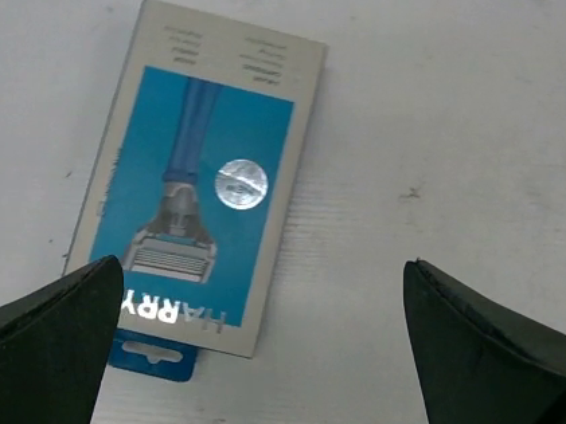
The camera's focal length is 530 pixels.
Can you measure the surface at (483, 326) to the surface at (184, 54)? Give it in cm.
25.5 cm
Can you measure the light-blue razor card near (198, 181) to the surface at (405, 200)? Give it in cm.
13.4 cm
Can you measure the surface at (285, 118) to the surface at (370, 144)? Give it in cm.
6.8 cm
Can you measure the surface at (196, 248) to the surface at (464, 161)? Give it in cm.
18.4 cm
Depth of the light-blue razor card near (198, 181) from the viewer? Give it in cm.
29.8 cm
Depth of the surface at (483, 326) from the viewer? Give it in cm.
9.5 cm
